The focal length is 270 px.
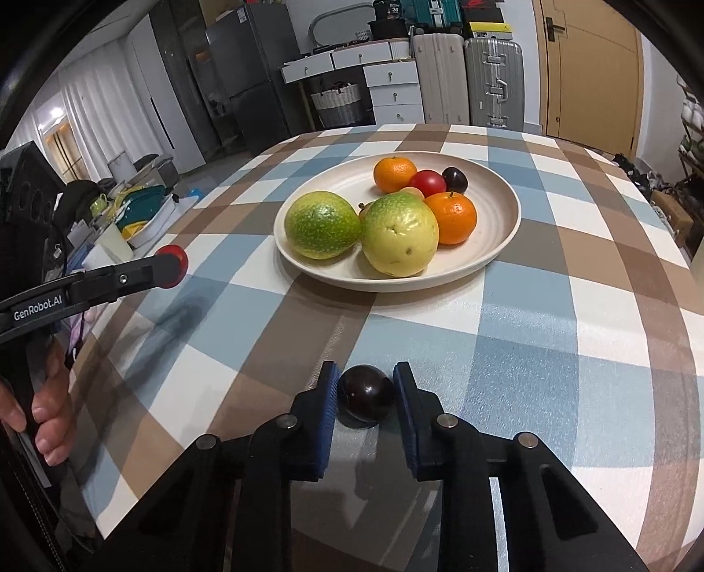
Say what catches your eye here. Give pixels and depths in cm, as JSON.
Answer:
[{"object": "dark plum", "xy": [366, 396], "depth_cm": 11.2}, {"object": "checked tablecloth", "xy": [550, 317], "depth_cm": 13.8}]

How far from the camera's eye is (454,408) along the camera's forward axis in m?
0.120

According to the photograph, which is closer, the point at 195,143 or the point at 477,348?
the point at 477,348

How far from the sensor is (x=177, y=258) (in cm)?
13.7

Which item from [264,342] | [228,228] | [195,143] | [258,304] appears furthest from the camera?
[195,143]

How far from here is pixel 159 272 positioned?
12.7 cm

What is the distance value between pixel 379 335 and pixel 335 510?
3.87 inches

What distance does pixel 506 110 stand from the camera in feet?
3.682

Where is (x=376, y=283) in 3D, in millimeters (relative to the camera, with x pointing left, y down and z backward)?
(-6, -12, -143)

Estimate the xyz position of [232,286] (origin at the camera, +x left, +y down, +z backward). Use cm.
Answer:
(11.2, -1.6, -21.0)

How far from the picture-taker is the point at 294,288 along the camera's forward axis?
0.631 feet

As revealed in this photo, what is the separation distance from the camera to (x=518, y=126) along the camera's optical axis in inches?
46.38

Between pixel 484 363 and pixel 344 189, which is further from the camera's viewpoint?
pixel 344 189

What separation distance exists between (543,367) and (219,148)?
309.7 centimetres

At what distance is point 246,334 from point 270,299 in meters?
0.032

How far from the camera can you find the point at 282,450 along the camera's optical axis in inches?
2.69

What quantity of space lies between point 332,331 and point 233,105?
247.5cm

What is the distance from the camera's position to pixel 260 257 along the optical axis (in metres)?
0.227
